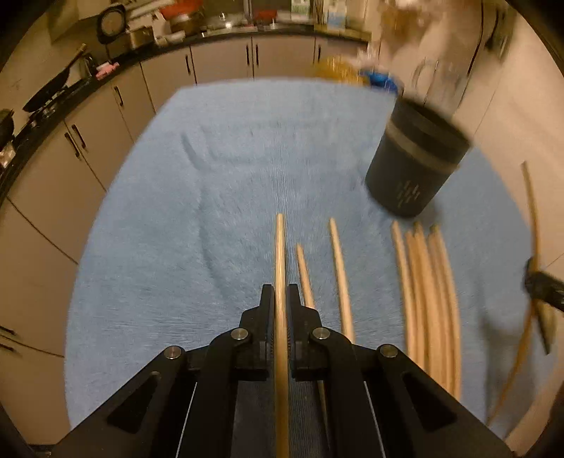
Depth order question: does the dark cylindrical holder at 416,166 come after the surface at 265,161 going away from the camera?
no
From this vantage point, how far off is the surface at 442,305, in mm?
approximately 137 mm
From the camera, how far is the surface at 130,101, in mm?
approximately 843 mm
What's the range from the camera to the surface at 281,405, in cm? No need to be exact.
approximately 10 cm
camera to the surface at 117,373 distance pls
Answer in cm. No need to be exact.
approximately 10 cm
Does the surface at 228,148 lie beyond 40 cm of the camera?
no
